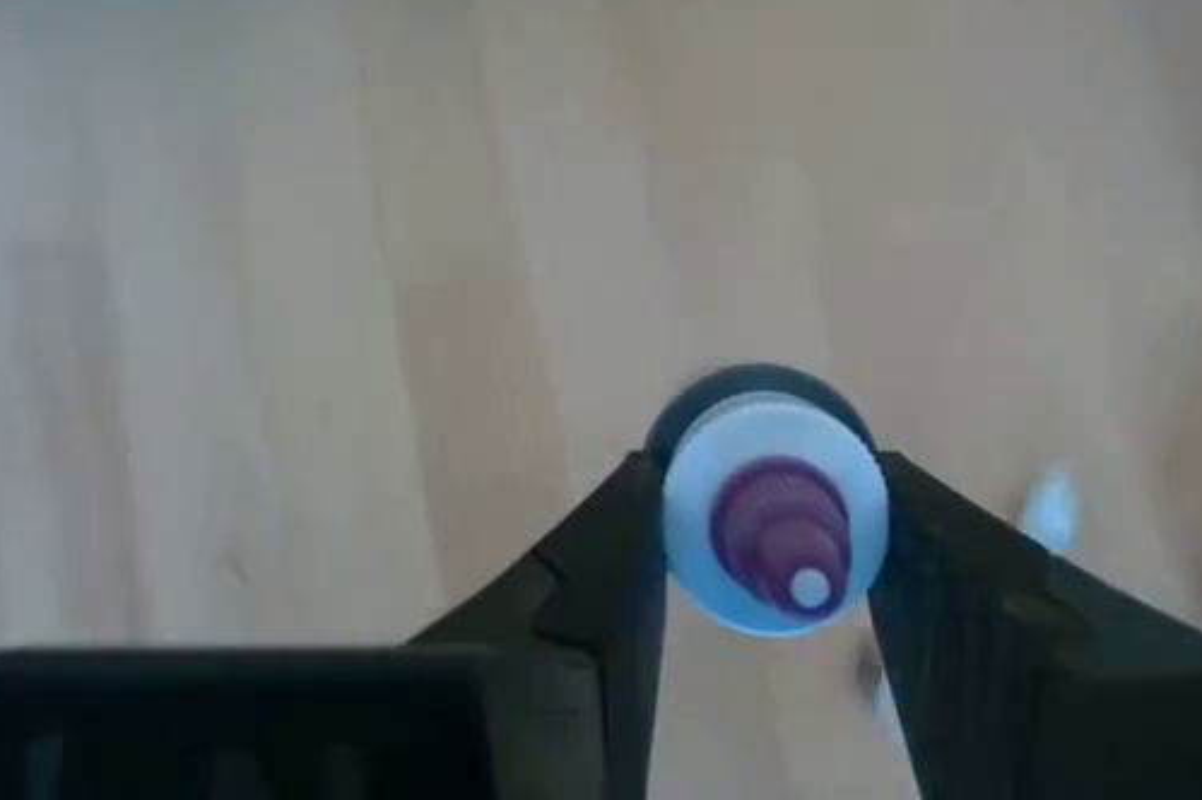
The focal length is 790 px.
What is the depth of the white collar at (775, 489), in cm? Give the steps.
True size ≈ 3.0 cm
Opposite edges: (775, 391), (775, 637)
Size in pixels = 637 − 391 = 246 px
Distance = focal length × true size ÷ size in pixels = 790 × 3.0 ÷ 246 = 9.6 cm
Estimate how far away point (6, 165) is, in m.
0.263
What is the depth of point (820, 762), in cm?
24.0
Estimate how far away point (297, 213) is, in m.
0.263
